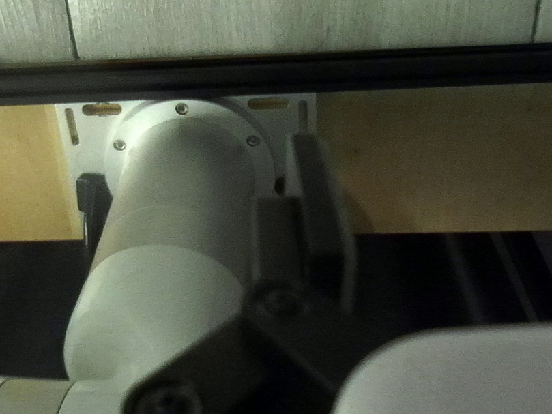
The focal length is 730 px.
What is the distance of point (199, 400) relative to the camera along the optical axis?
0.322 ft

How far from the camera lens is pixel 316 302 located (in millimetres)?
108

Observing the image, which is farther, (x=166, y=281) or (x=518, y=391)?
(x=166, y=281)

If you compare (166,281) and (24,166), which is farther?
(24,166)

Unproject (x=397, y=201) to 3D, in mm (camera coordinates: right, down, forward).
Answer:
(91, -5, 559)

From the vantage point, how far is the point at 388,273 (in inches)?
35.02

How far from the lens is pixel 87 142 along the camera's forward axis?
53.0cm

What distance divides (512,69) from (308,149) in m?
0.381

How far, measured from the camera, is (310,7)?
0.468 m

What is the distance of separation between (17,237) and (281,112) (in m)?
0.244

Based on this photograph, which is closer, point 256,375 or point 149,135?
point 256,375

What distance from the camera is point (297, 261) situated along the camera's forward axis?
11.9 centimetres

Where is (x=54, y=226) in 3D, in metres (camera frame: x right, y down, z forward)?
(-0.179, 0.016, 0.582)

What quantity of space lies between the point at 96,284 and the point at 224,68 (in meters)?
0.180

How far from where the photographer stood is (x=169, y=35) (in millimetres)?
482

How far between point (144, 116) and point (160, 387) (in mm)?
432

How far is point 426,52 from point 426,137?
66 mm

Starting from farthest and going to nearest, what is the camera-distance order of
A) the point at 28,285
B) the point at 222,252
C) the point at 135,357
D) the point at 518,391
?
the point at 28,285 > the point at 222,252 > the point at 135,357 > the point at 518,391

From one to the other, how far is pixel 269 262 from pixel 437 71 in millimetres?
391

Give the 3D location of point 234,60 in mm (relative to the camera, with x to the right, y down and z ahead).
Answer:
(-29, -101, 494)

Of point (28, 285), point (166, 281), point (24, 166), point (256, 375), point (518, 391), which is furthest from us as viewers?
point (28, 285)

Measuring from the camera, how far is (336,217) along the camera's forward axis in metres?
0.120

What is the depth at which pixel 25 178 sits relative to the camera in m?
0.553
